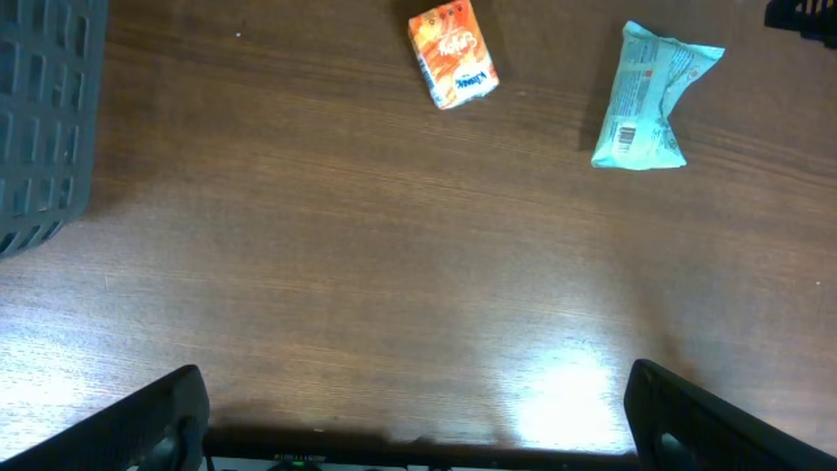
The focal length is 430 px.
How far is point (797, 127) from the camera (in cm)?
43.2
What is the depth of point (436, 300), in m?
0.396
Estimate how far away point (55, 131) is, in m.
0.279
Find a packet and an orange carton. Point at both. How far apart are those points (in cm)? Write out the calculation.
Packet: at (663, 64), depth ≈ 36.4 cm
Orange carton: at (449, 43), depth ≈ 34.1 cm
Gap in the image plane ≈ 18.7 cm
Depth gap = 36.4 - 34.1 = 2.3 cm
Total distance = sqrt(gap in the image plane^2 + depth gap^2) = sqrt(18.7^2 + 2.3^2) = 18.8 cm
